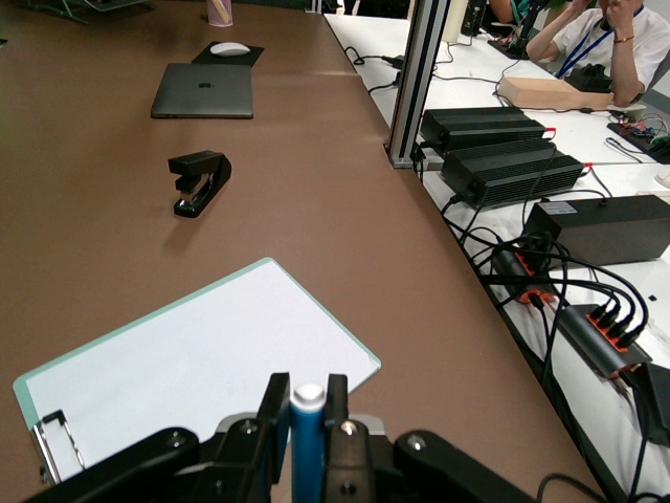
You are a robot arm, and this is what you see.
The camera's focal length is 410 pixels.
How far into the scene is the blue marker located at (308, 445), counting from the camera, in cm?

Close to 14.0 cm.

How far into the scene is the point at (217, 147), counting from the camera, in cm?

Close to 77.9 cm.

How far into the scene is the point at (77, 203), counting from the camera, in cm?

Close to 61.4 cm.

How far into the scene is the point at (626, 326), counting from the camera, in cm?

Close to 47.3 cm.

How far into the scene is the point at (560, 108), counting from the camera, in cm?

Close to 113.6 cm.

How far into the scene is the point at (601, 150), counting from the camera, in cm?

Close to 96.5 cm.

